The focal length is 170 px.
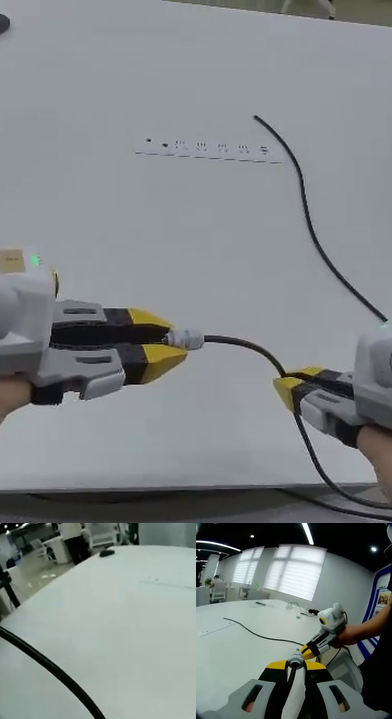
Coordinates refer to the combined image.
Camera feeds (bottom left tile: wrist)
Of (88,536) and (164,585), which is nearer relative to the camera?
(164,585)

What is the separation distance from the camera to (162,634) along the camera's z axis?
0.341 metres

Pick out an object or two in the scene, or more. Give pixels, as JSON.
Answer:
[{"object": "thin black cable", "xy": [33, 654]}]

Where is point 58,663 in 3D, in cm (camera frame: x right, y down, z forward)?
(-8.4, 8.9, 34.3)

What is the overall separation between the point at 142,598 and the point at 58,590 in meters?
0.366

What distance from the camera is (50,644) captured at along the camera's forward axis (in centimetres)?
40.3

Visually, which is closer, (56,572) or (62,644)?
(62,644)

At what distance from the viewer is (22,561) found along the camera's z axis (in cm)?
509.6

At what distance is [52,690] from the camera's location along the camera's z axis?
11.41 inches

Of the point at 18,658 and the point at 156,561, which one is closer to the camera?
the point at 18,658

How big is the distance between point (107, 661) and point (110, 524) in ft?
10.174

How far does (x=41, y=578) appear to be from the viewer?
373.6cm

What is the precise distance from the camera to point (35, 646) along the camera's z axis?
1.359 ft

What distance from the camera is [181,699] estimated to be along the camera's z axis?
215mm

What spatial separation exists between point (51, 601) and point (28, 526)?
19.985 ft

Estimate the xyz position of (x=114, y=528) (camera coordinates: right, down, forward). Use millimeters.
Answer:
(289, -1778, 2849)

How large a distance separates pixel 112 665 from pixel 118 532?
10.594 feet

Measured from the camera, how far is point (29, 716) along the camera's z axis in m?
0.250
